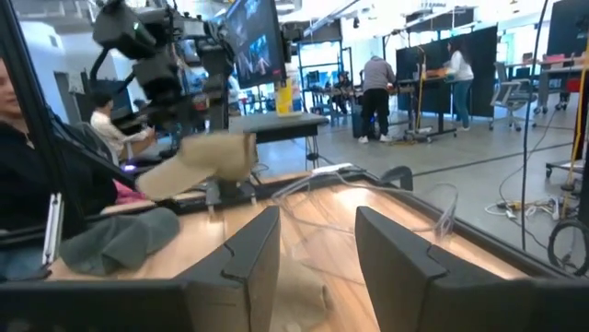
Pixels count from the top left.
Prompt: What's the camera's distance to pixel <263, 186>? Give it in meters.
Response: approximately 0.81 m

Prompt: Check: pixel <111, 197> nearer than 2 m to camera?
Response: yes

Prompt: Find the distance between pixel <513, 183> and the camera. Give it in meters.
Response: approximately 2.65 m

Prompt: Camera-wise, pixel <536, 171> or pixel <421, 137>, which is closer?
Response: pixel <536, 171>

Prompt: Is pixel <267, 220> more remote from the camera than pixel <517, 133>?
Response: no

